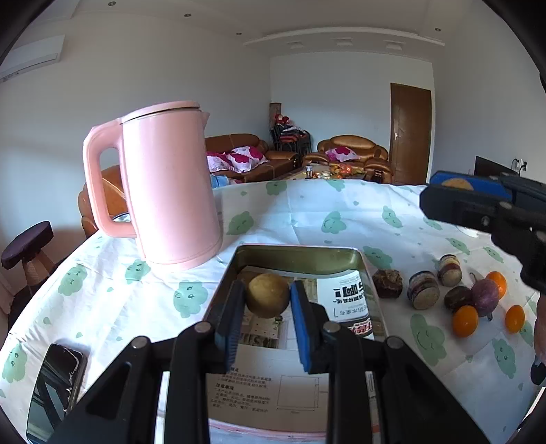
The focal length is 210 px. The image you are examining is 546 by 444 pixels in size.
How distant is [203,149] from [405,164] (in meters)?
4.467

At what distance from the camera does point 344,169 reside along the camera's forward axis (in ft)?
6.849

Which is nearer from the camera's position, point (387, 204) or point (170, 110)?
point (170, 110)

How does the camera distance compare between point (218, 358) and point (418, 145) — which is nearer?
point (218, 358)

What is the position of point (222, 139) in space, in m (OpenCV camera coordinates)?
(-0.741, -1.231, 2.919)

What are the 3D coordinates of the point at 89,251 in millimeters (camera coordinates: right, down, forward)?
(-325, 46, 266)

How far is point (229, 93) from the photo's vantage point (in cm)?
311.0

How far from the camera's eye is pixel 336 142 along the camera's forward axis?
12.028ft

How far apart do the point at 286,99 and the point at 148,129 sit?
473.0cm

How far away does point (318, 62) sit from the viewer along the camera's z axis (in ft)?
11.392

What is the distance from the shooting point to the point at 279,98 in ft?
13.731

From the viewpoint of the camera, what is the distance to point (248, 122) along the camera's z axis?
12.113ft

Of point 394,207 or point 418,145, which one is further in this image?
point 418,145

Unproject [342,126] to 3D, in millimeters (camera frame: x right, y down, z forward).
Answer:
(1425, -1960, 3865)

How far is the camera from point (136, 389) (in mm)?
38

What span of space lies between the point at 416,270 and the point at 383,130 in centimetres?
428.7

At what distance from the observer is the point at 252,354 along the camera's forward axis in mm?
162

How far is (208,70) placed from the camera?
2.560m

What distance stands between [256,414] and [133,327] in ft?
0.533

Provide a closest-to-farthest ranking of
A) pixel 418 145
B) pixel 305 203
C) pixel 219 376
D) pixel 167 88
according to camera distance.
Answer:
pixel 219 376, pixel 305 203, pixel 167 88, pixel 418 145

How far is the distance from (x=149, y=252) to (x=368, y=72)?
4.712 m

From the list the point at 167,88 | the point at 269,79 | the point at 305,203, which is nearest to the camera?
the point at 305,203

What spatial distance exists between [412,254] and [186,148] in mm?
374
